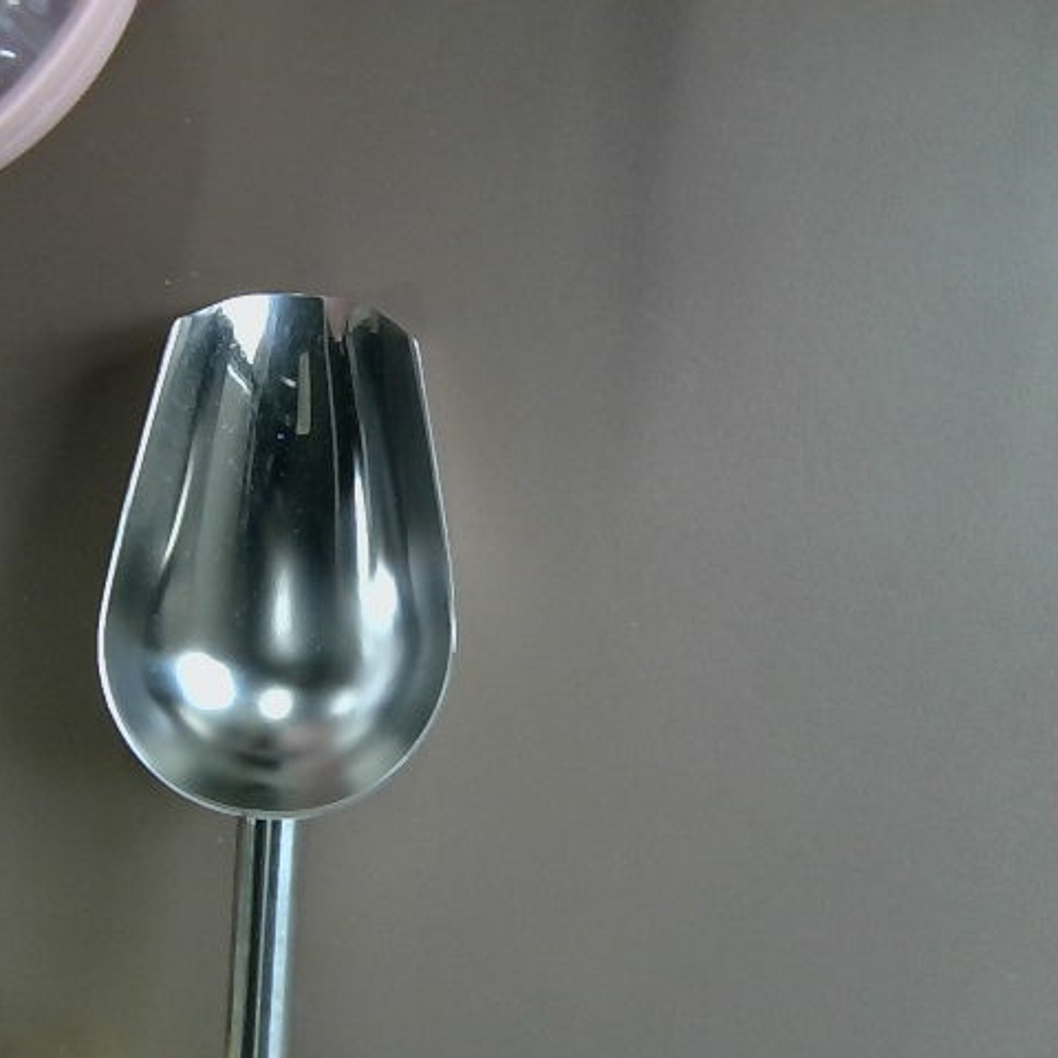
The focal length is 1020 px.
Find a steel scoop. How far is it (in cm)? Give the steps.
Location: (276, 596)
Edges: (100, 642), (437, 709)
Apparent span = √((437 - 100)² + (709 - 642)²) = 344 px
Real span ≈ 9.4 cm
Depth = focal length × real span / apparent span = 1020 × 9.4 / 344 = 27.9 cm
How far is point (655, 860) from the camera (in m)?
0.328
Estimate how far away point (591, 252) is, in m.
0.304
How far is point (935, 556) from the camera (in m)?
0.314
